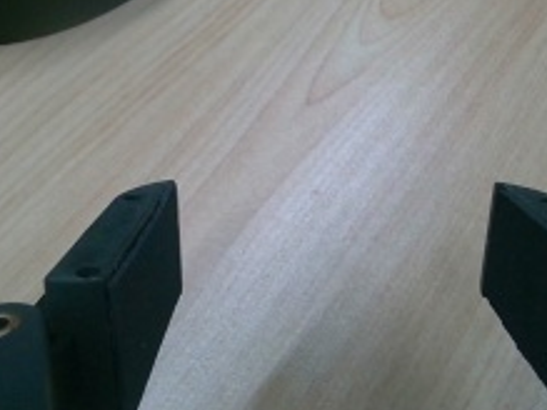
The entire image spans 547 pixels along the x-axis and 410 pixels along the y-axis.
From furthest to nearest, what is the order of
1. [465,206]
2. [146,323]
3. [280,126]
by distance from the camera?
1. [280,126]
2. [465,206]
3. [146,323]

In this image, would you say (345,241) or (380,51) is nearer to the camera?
(345,241)

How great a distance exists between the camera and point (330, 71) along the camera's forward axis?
6.92 inches

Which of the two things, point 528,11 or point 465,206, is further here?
point 528,11

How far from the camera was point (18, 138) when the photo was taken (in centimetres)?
18.2

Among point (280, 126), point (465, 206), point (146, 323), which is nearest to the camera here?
point (146, 323)

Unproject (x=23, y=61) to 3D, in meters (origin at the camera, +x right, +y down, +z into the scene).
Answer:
(-0.094, -0.054, 0.204)

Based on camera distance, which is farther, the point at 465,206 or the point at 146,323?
the point at 465,206

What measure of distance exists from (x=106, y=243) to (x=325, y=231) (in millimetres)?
76

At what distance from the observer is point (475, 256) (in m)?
0.133

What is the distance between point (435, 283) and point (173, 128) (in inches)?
3.68

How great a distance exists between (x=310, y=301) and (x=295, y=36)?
0.098m

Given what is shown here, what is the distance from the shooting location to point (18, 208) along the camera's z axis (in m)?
0.165

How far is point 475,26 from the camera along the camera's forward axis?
17.6cm

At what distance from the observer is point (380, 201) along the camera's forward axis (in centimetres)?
14.7

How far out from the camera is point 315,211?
14.8cm

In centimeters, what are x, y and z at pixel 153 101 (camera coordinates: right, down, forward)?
(-4.0, -3.5, 18.1)

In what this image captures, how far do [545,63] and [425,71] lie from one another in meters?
0.036

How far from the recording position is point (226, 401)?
0.409ft

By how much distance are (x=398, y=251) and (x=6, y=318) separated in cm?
9.5

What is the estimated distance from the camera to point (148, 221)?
0.284ft

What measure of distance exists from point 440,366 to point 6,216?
13.0 cm

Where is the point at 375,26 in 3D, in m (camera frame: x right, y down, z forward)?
(0.035, -0.061, 0.184)
